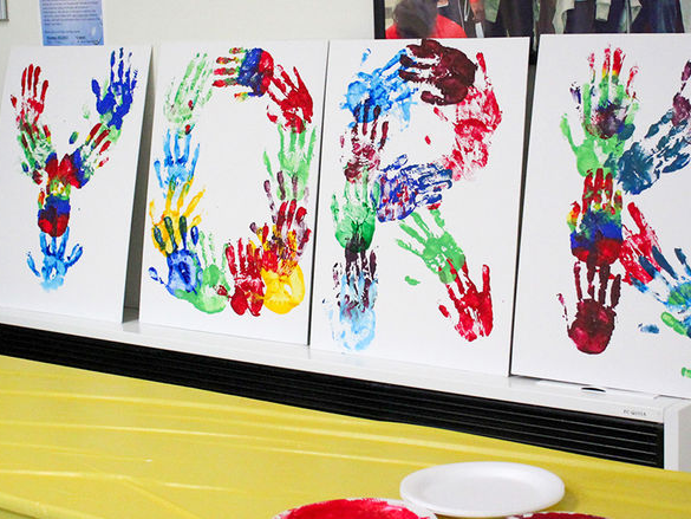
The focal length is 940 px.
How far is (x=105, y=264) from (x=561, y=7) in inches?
72.0

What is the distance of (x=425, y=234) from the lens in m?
2.72

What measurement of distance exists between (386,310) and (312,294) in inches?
12.1

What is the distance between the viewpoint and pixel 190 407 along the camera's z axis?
2107 mm

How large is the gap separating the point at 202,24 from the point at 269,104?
1.73 feet

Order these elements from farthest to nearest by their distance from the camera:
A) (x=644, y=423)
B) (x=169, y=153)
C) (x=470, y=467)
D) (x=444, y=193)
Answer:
(x=169, y=153) > (x=444, y=193) > (x=644, y=423) > (x=470, y=467)

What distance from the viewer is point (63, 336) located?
3442 mm

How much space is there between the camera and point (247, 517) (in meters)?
1.47

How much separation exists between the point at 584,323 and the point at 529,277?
0.64ft

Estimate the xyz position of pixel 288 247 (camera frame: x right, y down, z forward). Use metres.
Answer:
(-0.18, -0.04, 3.02)

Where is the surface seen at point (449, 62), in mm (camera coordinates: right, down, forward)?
(301, -571, 2718)

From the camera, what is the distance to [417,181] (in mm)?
2751

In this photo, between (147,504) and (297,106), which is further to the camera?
(297,106)

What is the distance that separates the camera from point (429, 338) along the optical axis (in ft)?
8.91

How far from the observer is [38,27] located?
3792 millimetres

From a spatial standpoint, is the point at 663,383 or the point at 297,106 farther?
the point at 297,106

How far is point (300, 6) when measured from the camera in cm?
316

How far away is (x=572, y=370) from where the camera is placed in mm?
2488

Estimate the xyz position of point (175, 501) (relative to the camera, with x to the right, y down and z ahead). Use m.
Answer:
(-0.28, 0.40, 1.56)

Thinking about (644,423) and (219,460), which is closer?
(219,460)

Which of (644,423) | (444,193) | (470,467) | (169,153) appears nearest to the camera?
(470,467)

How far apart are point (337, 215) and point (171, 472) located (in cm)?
135

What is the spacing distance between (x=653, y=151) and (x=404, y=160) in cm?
73
